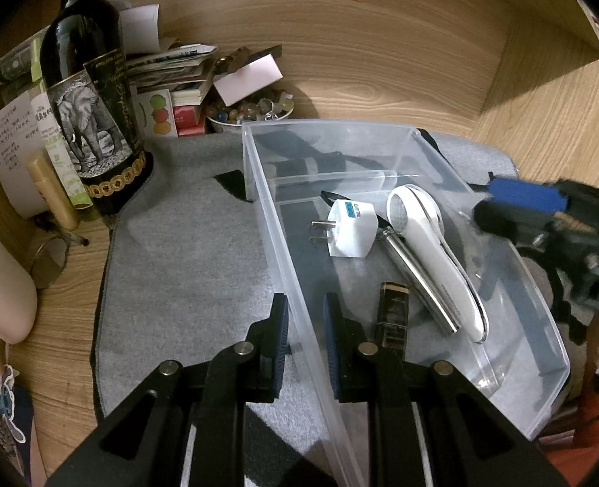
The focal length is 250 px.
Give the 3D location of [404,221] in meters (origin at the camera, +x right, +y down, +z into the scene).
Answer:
(0.086, -0.018, 0.190)

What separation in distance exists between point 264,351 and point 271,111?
0.812 ft

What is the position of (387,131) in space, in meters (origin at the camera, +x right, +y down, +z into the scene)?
(0.080, -0.101, 0.198)

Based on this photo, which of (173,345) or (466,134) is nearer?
(173,345)

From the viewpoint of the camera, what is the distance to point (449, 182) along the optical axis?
0.17 m

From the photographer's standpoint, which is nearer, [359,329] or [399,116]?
[359,329]

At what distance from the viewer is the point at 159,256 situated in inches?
6.92

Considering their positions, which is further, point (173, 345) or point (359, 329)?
point (173, 345)

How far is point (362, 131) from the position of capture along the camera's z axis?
7.59 inches

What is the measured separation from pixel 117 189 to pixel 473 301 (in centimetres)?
29.2

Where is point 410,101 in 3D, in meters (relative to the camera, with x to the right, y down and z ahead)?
(0.192, -0.246, 0.348)

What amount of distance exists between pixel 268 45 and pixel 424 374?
363 mm

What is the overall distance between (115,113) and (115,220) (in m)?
0.09

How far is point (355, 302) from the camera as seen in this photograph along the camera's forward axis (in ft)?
0.56

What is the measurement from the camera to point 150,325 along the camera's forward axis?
144 mm

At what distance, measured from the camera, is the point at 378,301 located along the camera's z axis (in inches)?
6.83

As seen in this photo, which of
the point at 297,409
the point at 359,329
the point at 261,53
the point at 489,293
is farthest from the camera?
the point at 261,53

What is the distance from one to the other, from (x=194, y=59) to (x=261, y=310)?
220 mm

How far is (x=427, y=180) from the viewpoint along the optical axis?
7.83 inches

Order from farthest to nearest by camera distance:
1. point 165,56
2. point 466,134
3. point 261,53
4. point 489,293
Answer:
point 466,134 > point 261,53 > point 489,293 > point 165,56

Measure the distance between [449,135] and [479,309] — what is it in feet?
1.14

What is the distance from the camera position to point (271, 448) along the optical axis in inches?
4.22

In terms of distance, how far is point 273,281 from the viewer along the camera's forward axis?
0.17 m
